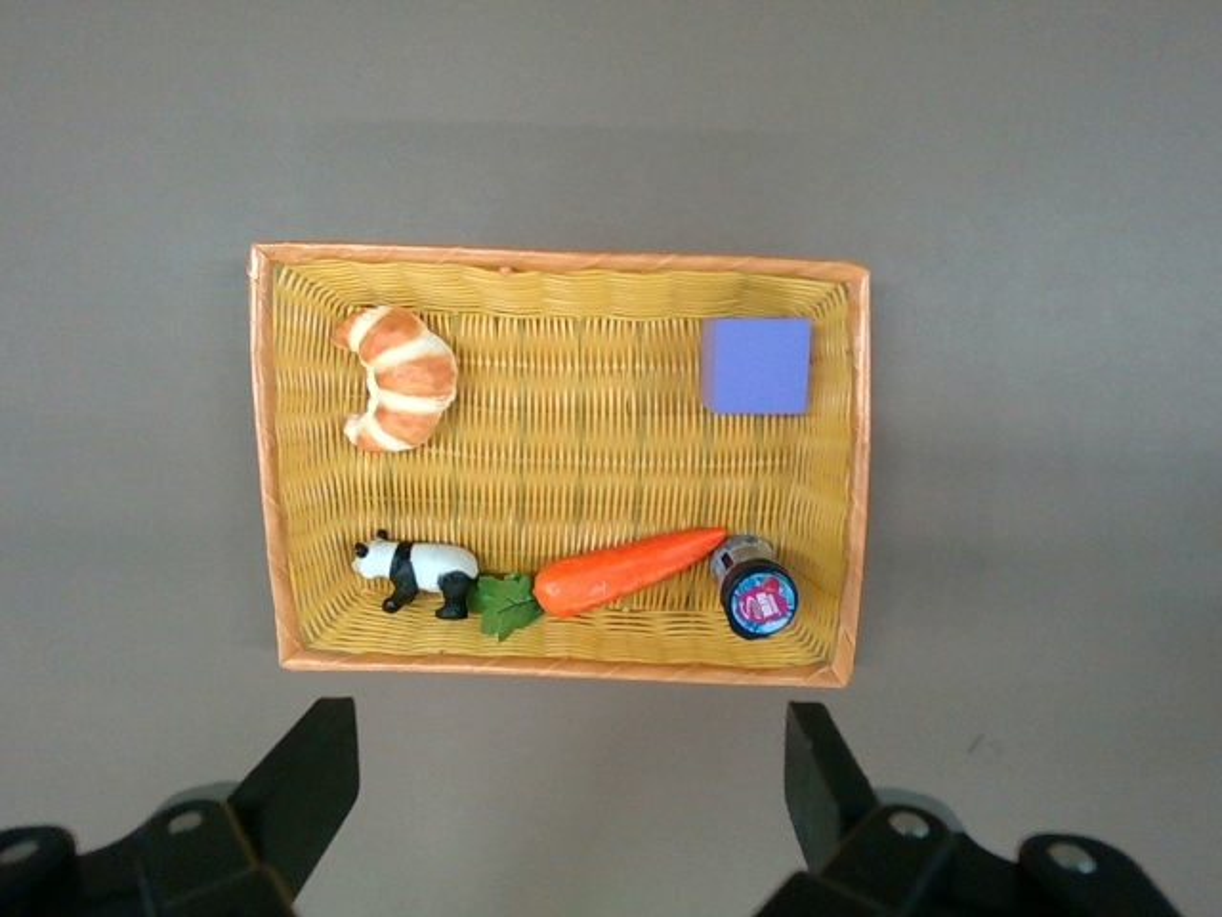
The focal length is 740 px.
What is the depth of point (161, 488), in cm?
54.8
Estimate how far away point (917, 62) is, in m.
0.507
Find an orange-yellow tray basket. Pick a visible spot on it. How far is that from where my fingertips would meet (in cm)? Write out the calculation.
Where the fingertips would meet: at (570, 746), depth ≈ 16.4 cm
Orange-yellow tray basket: at (552, 363), depth ≈ 53.3 cm
Forward = object depth − fingertip depth = 53.3 − 16.4 = 36.9 cm
Right of the fingertips ≈ -3.6 cm
Down from the fingertips ≈ -13.6 cm
Distance = √(forward² + right² + down²) = √(36.9² + (-3.6)² + (-13.6)²) = 39.5 cm
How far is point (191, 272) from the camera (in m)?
0.525
